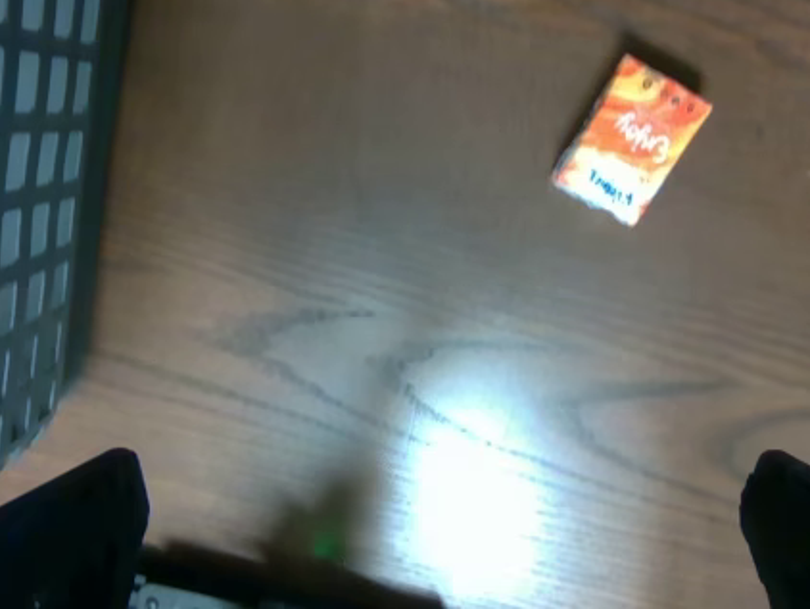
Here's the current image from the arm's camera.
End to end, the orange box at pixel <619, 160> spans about 7.2 centimeters.
